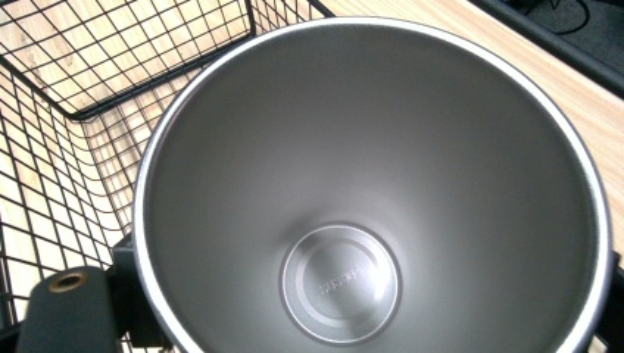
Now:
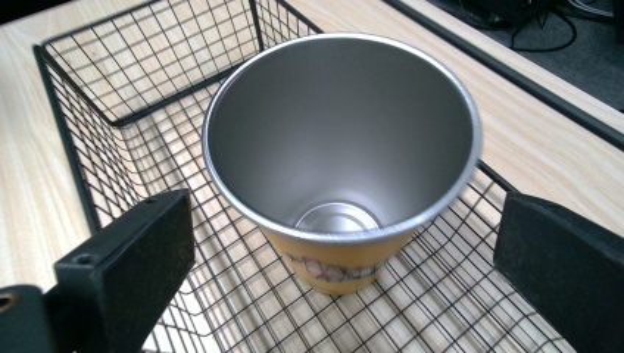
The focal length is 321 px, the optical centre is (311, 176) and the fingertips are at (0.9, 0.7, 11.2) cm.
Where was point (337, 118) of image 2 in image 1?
[349, 131]
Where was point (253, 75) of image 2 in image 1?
[230, 75]
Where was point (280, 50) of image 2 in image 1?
[270, 42]
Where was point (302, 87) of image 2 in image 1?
[302, 93]
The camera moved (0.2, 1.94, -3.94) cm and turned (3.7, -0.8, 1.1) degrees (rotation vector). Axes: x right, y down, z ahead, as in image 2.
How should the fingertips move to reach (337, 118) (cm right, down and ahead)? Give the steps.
In image 1: (349, 131)
Lens distortion: small
Corrected for the turn = (349, 131) rotated by (-3.7, 0.8, -1.1) degrees = (353, 151)
Parallax in y = 151 - 118 = 33 px
Pixels from centre = 151 - 176 = -25 px
Depth = (focal length * move down - pixels from centre * move ahead) / parallax = (321 * 1.94 - (-25) * (-3.94)) / 33 = (622.74 - 98.5) / 33 = 524.24 / 33 = 15.9 cm
Right of the camera = (x - centre x) * depth / focal length = (337 - 311) * 15.9 / 321 = 1.3 cm
Down from the camera = (y - centre y) * depth / focal length = (118 - 176) * 15.9 / 321 = -2.9 cm
Offset = (right, down, depth) - fingertips = (1.3, -2.9, 15.9) - (0.9, 0.7, 11.2) = (0.4, -3.6, 4.7) cm
Between the fingers? no
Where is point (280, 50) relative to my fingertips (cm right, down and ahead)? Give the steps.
In image 1: (270, 42)
Lens distortion: small
Corrected for the turn = (270, 42) rotated by (-3.7, 0.8, -1.1) degrees = (273, 67)
Parallax in y = 67 - 50 = 17 px
Pixels from centre = 67 - 176 = -109 px
Depth = (focal length * move down - pixels from centre * move ahead) / parallax = (321 * 1.94 - (-109) * (-3.94)) / 17 = (622.74 - 429.46) / 17 = 193.28 / 17 = 11.4 cm
Right of the camera = (x - centre x) * depth / focal length = (280 - 311) * 11.4 / 321 = -1.1 cm
Down from the camera = (y - centre y) * depth / focal length = (50 - 176) * 11.4 / 321 = -4.5 cm
Offset = (right, down, depth) - fingertips = (-1.1, -4.5, 11.4) - (0.9, 0.7, 11.2) = (-2.0, -5.2, 0.2) cm
Between the fingers? no
